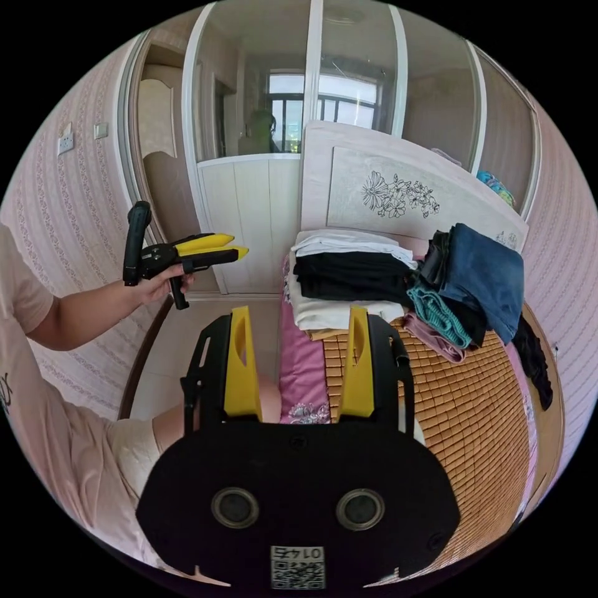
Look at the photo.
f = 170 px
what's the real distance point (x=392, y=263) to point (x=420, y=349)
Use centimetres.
30.4 cm
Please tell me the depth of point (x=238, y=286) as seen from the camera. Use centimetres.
127.8 cm
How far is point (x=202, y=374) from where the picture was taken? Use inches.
2.8 in
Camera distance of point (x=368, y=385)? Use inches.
2.6 in
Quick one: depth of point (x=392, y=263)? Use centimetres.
42.9 cm
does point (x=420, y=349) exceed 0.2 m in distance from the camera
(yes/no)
Yes
